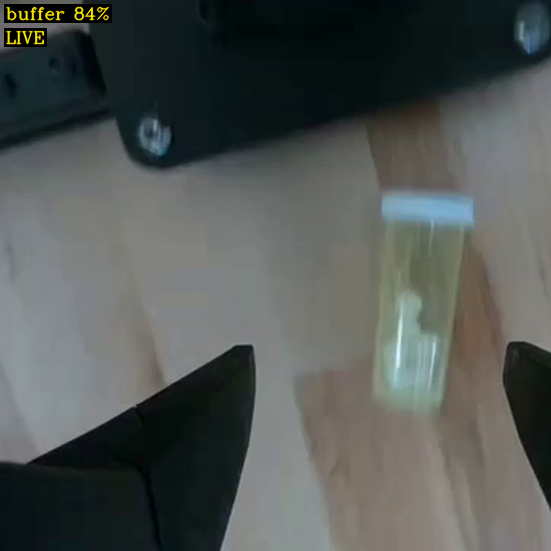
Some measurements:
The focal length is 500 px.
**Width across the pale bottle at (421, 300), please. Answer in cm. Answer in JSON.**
{"answer_cm": 2.6}

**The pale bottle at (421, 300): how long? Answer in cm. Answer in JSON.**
{"answer_cm": 7.3}

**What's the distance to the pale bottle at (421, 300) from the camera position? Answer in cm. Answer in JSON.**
{"answer_cm": 16.4}

